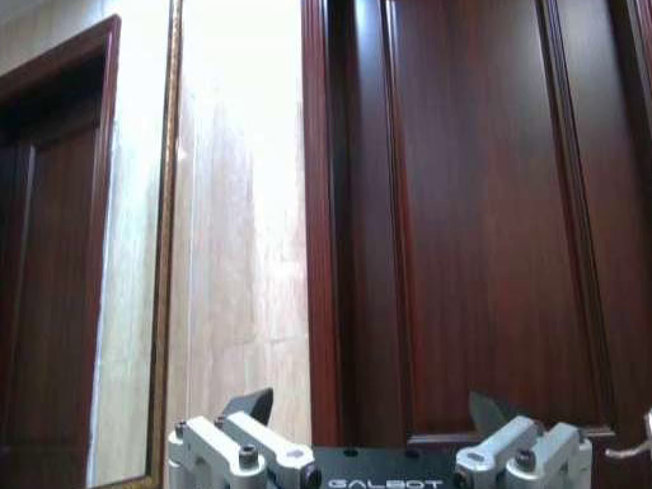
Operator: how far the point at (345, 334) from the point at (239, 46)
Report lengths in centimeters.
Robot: Looks like 77.7 centimeters.
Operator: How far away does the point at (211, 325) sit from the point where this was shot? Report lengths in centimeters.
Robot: Roughly 119.3 centimeters.
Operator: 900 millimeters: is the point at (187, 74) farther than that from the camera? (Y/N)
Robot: Y
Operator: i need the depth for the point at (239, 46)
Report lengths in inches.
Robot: It's 52.9 inches away.
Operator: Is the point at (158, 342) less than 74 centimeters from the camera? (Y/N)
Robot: N
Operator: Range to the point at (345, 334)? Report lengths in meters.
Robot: Its depth is about 1.049 meters.
